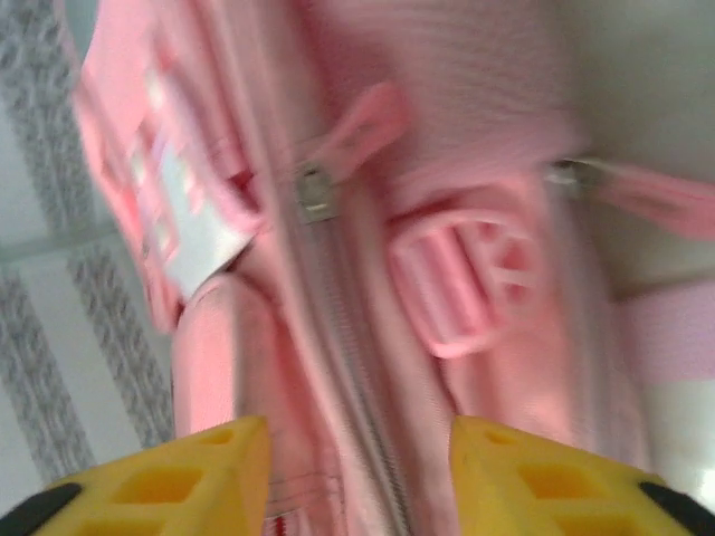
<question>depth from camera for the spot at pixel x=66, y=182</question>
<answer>The spot at pixel x=66, y=182 has a depth from the camera of 0.603 m.</answer>
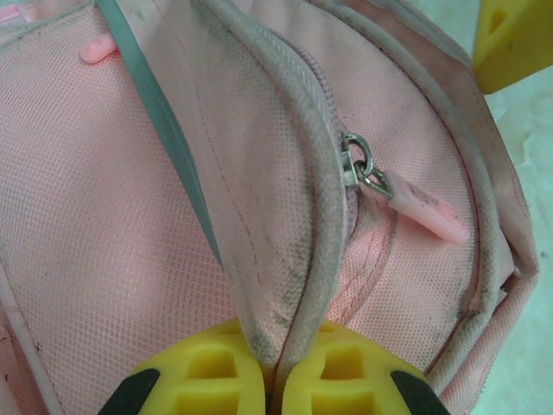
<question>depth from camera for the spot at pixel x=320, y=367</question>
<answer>The spot at pixel x=320, y=367 has a depth from the camera of 0.068 m.</answer>
